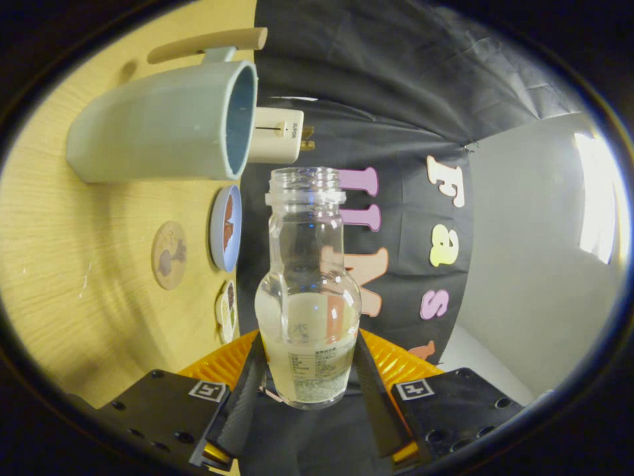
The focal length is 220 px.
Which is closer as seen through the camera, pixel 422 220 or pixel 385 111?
pixel 385 111

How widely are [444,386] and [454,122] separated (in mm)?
1460

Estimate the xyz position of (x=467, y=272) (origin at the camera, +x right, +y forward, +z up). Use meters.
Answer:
(1.072, 1.258, -0.265)

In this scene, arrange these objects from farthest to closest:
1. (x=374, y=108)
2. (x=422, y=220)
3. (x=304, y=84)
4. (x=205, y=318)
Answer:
(x=422, y=220)
(x=374, y=108)
(x=304, y=84)
(x=205, y=318)

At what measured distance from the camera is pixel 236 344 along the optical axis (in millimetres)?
111

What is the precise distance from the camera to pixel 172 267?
0.244m

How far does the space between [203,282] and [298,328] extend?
12.71 inches

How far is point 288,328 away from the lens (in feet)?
0.328

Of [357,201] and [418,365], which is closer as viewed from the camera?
[418,365]

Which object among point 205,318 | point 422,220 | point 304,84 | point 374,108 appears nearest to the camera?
point 205,318

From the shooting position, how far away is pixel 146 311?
0.550 feet

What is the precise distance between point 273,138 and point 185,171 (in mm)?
348

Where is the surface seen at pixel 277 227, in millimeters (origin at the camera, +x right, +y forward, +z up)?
(-19, 105, 6)

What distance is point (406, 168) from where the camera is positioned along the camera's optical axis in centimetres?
107.3

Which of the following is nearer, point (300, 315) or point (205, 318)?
point (300, 315)

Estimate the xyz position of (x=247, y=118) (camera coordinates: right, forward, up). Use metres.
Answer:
(-0.057, 0.149, 0.116)

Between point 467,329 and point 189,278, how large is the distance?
6.182 ft

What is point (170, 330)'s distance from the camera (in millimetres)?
210

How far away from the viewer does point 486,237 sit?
1.244 meters

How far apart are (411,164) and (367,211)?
47.1cm

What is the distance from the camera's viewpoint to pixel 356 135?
989 millimetres

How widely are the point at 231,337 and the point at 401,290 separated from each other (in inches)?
33.84

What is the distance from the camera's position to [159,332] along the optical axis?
0.602ft
